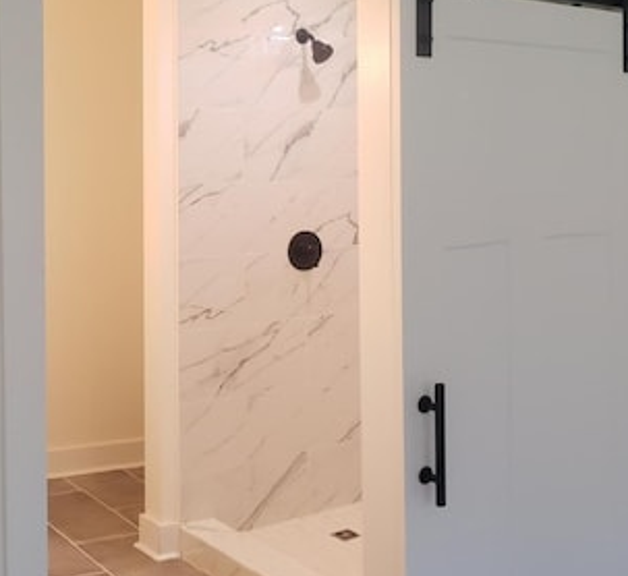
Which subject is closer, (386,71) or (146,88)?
(386,71)

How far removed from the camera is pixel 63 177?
551cm

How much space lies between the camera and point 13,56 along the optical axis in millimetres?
2034

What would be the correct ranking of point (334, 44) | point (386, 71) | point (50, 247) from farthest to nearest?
point (50, 247) → point (334, 44) → point (386, 71)

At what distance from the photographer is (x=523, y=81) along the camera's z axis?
2.78 m

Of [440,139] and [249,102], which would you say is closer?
[440,139]

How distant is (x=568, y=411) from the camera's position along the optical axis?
2.93 m

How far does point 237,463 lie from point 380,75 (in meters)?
2.22

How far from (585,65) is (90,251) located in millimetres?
3287

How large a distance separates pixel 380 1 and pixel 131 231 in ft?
11.0

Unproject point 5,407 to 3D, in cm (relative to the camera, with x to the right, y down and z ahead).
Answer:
(-59, 23, 204)

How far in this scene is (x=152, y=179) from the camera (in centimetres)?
431

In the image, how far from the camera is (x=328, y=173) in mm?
4384

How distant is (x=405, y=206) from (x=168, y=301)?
1.92m

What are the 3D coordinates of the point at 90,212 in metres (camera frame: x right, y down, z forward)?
(-1.17, -0.40, 5.58)

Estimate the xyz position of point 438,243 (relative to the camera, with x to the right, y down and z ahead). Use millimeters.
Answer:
(308, -110, 2591)

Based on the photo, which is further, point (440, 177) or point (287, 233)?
point (287, 233)

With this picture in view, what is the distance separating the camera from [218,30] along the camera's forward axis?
13.8ft

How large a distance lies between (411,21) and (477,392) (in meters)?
0.94

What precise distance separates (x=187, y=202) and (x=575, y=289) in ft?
5.97

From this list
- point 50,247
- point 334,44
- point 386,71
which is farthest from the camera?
point 50,247

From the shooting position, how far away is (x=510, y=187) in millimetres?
2761

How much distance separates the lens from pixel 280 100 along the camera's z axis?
430 cm
